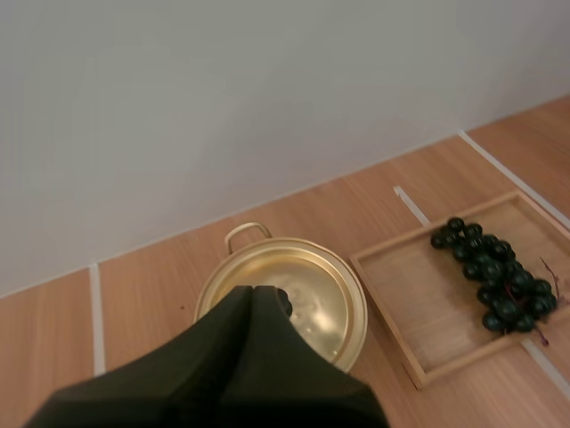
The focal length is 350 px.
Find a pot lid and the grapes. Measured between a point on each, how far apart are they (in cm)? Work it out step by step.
Pot lid: at (312, 290), depth: about 35.6 cm
Grapes: at (493, 276), depth: about 35.9 cm
Difference in the image plane: about 19.0 cm
Depth difference = 35.9 - 35.6 = 0.3 cm
Distance = sqrt(difference in the image plane^2 + depth difference^2) = sqrt(19.0^2 + 0.3^2) = 19.0 cm
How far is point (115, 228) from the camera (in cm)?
45.7
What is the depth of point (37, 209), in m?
0.390
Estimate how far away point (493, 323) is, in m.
0.351
